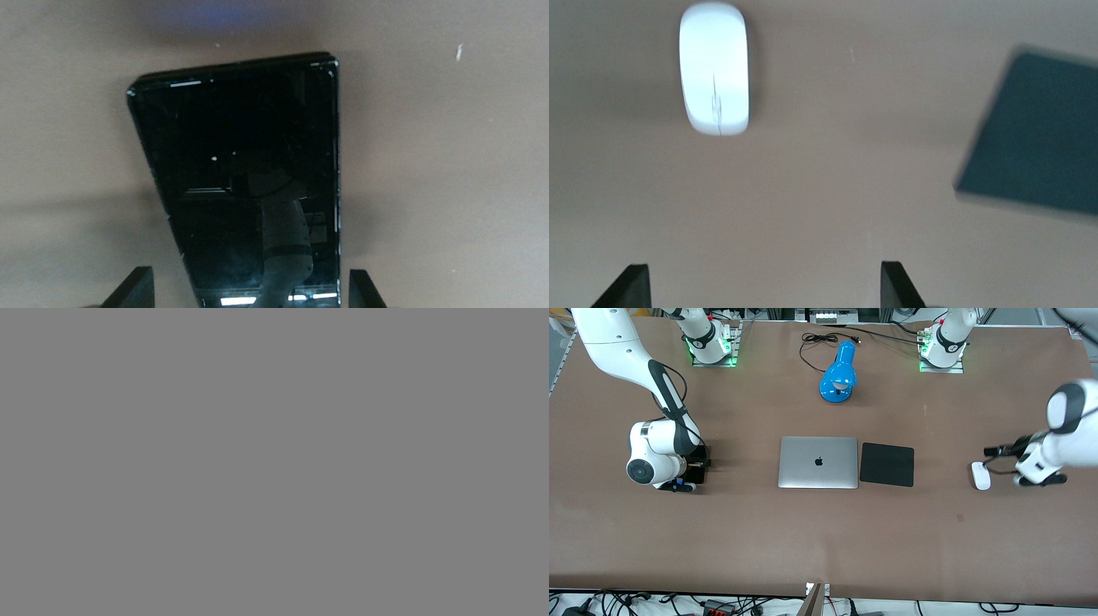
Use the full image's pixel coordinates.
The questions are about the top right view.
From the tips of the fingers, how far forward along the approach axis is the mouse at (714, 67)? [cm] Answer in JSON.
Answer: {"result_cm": 17.7}
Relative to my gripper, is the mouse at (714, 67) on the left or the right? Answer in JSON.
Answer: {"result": "left"}
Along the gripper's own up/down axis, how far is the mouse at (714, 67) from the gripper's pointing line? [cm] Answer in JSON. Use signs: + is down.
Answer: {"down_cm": -9.3}
